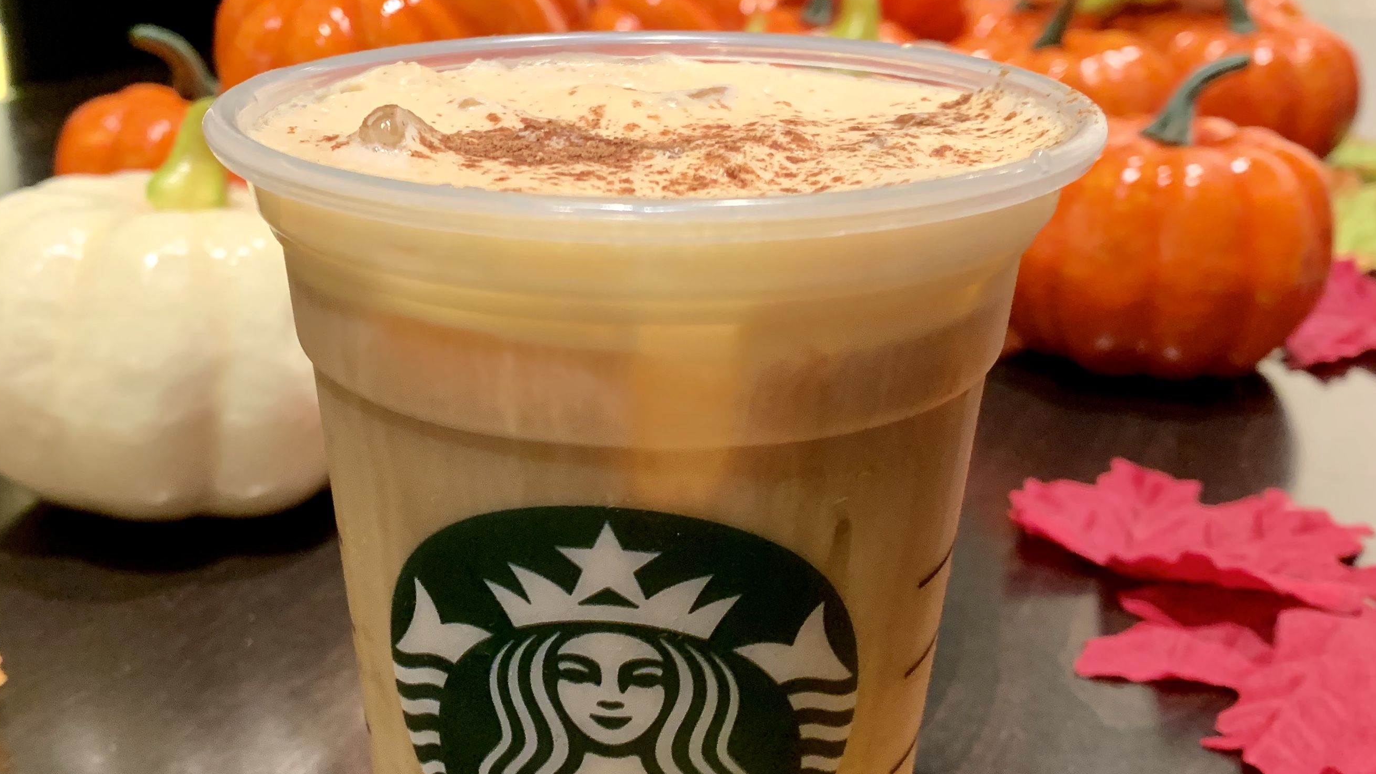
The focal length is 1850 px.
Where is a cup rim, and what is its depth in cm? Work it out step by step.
Position in the image: (665, 209)
Endpoints: (210, 140), (1102, 140)
Size in pixels = 1102 - 210 = 892 px
Real size ≈ 9.0 cm
Depth = focal length · real size / size in pixels = 1850 · 9.0 / 892 = 18.7 cm
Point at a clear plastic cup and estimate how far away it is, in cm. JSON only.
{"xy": [646, 557], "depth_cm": 19.6}
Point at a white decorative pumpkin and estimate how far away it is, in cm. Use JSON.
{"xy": [130, 346], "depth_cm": 33.1}
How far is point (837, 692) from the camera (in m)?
0.206
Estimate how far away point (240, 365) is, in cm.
33.5
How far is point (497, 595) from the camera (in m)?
0.201
